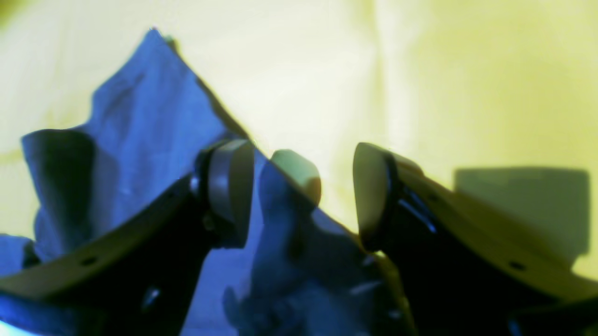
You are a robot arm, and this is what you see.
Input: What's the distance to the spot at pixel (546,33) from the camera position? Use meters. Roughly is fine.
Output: about 0.10 m
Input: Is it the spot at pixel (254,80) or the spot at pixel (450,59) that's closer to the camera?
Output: the spot at pixel (450,59)
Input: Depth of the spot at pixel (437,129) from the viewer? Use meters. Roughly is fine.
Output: about 0.11 m
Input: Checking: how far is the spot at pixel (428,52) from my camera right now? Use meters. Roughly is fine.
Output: about 0.12 m
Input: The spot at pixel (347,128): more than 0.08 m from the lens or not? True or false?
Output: true
